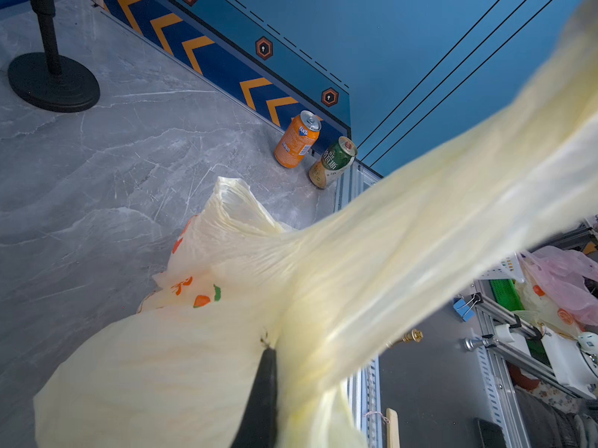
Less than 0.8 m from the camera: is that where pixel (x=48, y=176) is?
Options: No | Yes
Yes
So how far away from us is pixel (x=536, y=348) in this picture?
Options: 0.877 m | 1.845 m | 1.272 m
0.877 m
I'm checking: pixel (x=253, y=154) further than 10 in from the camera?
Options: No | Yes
Yes
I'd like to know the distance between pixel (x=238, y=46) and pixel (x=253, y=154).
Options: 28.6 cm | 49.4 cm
28.6 cm
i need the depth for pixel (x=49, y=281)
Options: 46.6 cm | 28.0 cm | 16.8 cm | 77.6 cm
28.0 cm
